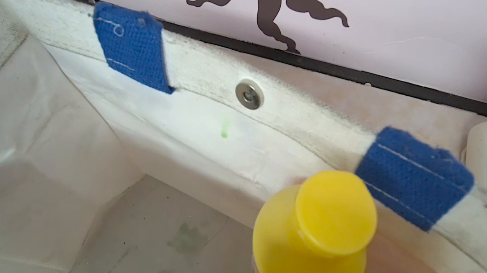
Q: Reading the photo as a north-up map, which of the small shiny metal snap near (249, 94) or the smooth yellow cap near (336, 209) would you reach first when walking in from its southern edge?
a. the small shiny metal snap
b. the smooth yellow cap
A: b
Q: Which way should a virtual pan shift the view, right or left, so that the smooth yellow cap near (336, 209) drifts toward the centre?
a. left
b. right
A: b
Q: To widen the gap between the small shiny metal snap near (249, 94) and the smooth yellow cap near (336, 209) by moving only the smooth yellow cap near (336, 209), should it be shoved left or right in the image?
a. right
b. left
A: a
